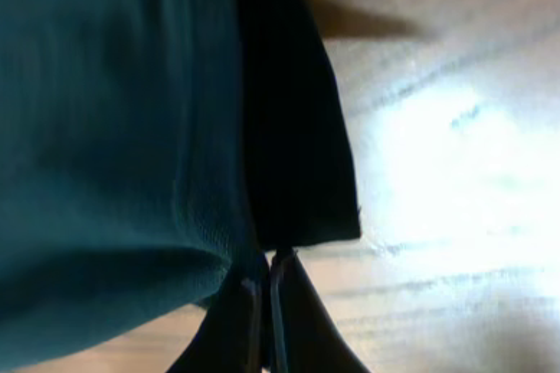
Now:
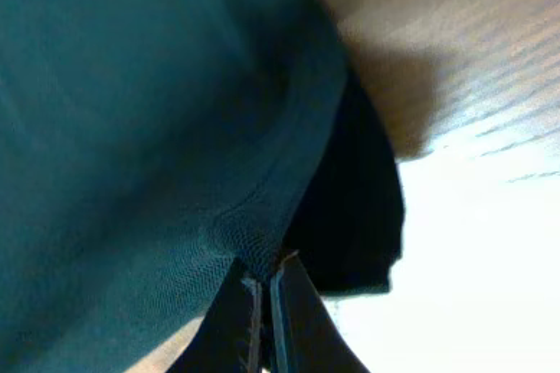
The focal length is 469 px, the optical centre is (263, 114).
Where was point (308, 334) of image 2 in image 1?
on the gripper
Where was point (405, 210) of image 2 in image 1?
[346, 118]
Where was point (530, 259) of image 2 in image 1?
[476, 153]
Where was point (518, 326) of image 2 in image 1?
[472, 223]
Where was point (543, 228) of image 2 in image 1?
[485, 117]
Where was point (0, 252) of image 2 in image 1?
out of view
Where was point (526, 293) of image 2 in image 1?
[475, 188]
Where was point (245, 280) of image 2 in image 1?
on the gripper
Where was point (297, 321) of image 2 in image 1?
on the gripper
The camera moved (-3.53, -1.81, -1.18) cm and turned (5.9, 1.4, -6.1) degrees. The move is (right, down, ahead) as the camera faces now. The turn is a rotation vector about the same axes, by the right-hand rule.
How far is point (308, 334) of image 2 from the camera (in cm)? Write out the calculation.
In image 1: it moves with the camera, so can't triangulate
Depth ≈ 6.1 cm
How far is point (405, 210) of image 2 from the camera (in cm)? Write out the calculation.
In image 1: (346, 118)
Lens distortion: small
With the camera's turn undone = (346, 118) rotated by (-5.9, -1.4, 6.1) degrees = (331, 175)
Shift in x = 331 - 405 = -74 px
Pixels from centre = 331 - 263 = 68 px
Depth = (focal length × move right - pixels from centre × move ahead) / shift = (469 × (-3.53) - 68 × (-1.18)) / (-74) = (-1655.57 - (-80.24)) / (-74) = -1575.33 / (-74) = 21.3 cm
